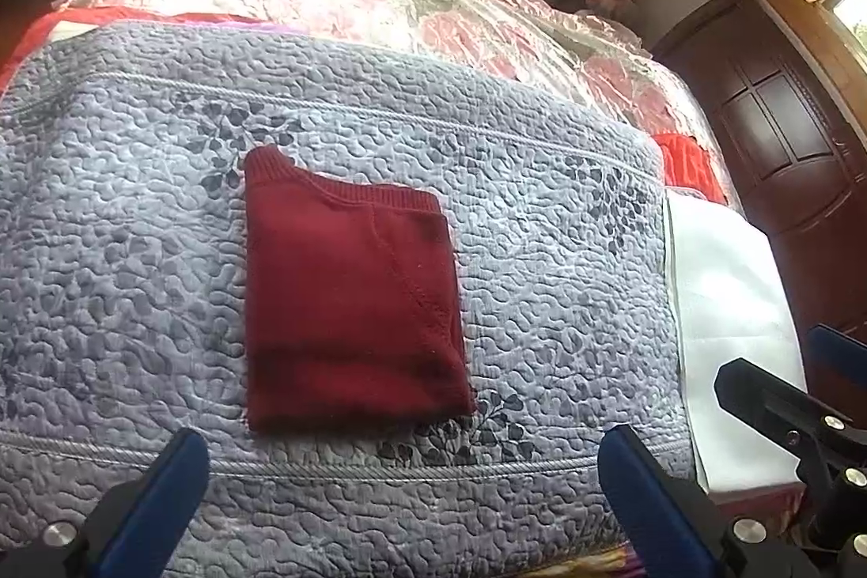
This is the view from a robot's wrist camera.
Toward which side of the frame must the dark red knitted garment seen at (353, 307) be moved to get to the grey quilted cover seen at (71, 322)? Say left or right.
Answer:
Left.
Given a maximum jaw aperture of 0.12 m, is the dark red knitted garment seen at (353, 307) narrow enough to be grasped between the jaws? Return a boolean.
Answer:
False
